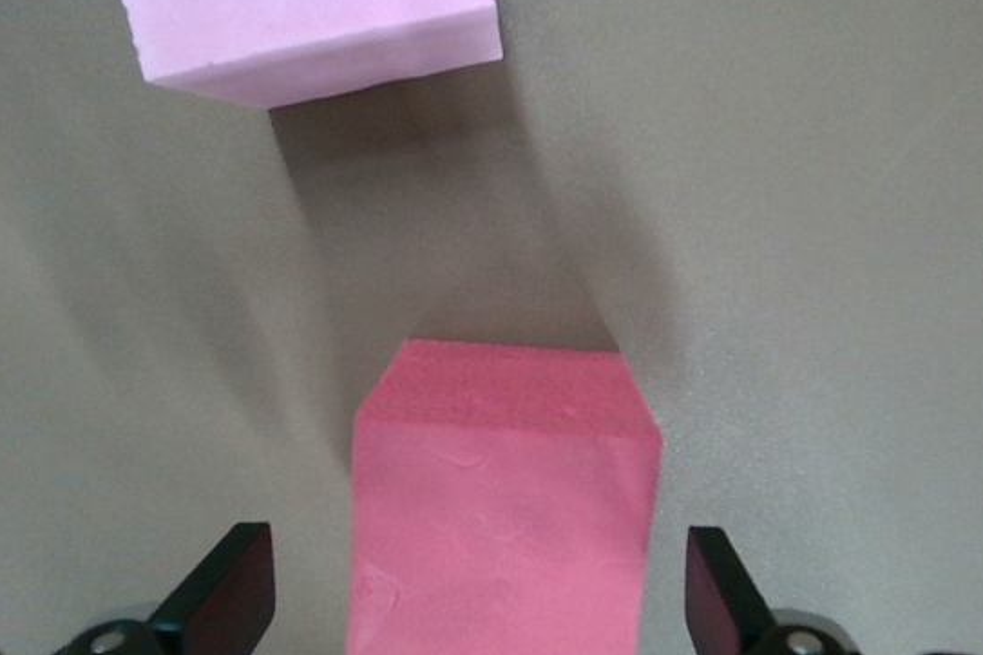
### how much do we shift the wrist sideways to center the fingers on the pink block seen at <507, 460>
Measured left/right from the fingertips, the pink block seen at <507, 460> sits 7 millimeters right.

### How far is the pink block seen at <507, 460> displaced vertically from the end effector's aim, in the end effector frame?
To line the gripper up with the pink block seen at <507, 460> in its own frame, it must move 34 millimeters up.

